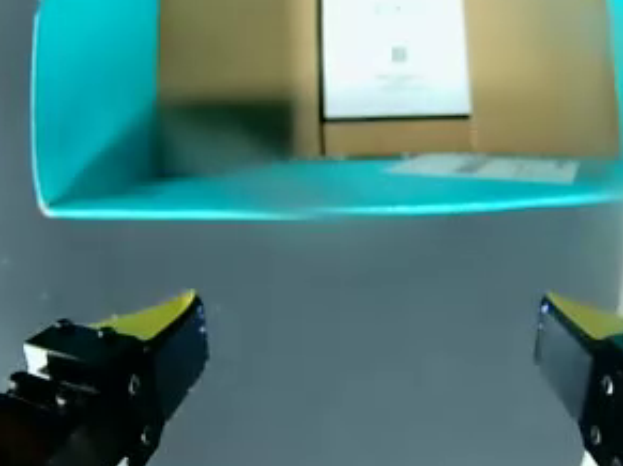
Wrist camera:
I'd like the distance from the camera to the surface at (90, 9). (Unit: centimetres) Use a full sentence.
The distance between the lens and the surface at (90, 9) is 24.1 cm.
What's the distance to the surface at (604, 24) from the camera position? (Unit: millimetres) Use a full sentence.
The surface at (604, 24) appears at a camera distance of 286 mm.
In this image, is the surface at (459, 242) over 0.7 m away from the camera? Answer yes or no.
no
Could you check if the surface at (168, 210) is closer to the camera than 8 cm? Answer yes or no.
no
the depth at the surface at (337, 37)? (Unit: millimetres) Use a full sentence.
The surface at (337, 37) lies at roughly 324 mm from the camera.
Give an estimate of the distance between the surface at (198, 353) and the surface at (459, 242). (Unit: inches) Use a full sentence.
As the crow flies, the surface at (198, 353) to the surface at (459, 242) is 10.6 in.
